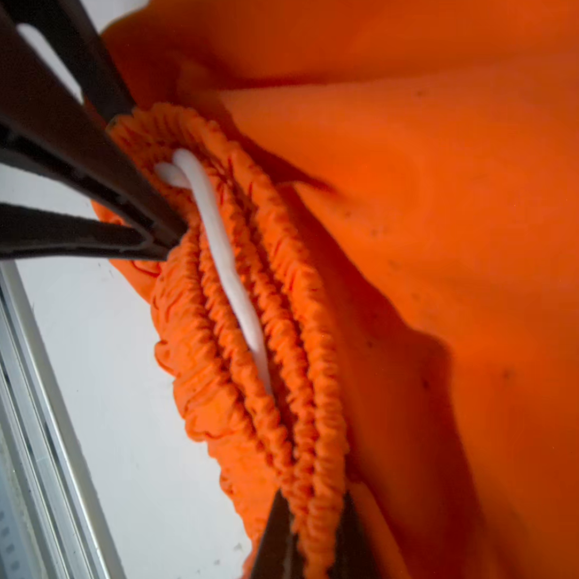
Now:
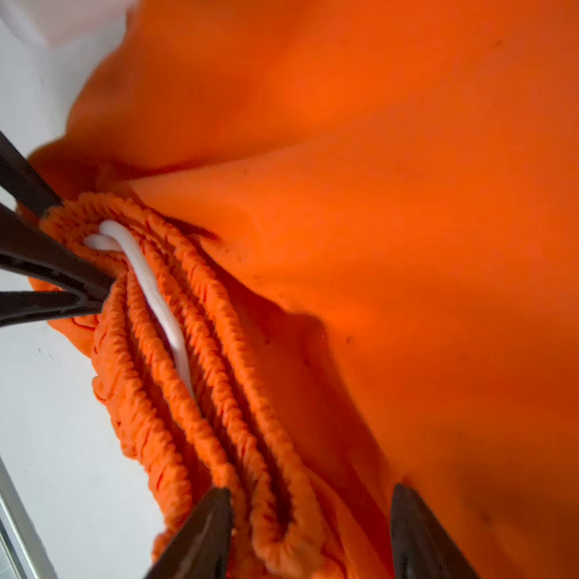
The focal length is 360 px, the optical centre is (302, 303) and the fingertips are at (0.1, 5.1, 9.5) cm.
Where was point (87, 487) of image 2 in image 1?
[138, 425]
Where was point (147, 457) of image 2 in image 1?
[222, 459]
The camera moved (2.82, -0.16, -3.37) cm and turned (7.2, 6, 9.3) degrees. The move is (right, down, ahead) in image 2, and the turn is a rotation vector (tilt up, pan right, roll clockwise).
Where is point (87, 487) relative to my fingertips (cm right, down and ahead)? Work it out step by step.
In image 1: (138, 425)
Lens distortion: small, but non-square pixels can throw off triangulation
Depth by eye ≈ 18.7 cm
Right of the camera ≈ -11.2 cm
Down from the camera ≈ 8.9 cm
Offset = (right, down, depth) - fingertips = (-11.2, 8.9, 18.7) - (0.1, 5.1, 9.5) = (-11.3, 3.8, 9.2) cm
Would the fingertips close on that exact spot? no
